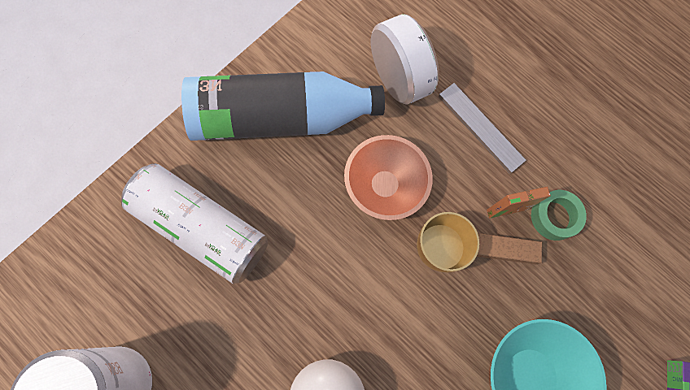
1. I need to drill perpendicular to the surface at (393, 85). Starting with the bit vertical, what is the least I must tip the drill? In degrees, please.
90 deg
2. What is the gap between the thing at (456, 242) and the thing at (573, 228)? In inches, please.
2.9 inches
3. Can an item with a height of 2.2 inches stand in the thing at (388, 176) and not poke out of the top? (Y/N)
N
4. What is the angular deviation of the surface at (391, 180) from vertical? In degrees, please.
89 deg
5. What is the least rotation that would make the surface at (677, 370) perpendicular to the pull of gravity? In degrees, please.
90 deg
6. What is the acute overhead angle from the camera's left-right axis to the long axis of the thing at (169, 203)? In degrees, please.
33 deg
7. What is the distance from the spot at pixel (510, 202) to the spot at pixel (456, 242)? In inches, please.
2.8 inches
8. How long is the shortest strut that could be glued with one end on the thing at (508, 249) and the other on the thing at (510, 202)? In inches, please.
0.8 inches
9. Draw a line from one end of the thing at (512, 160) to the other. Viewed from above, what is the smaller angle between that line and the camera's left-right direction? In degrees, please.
50 deg
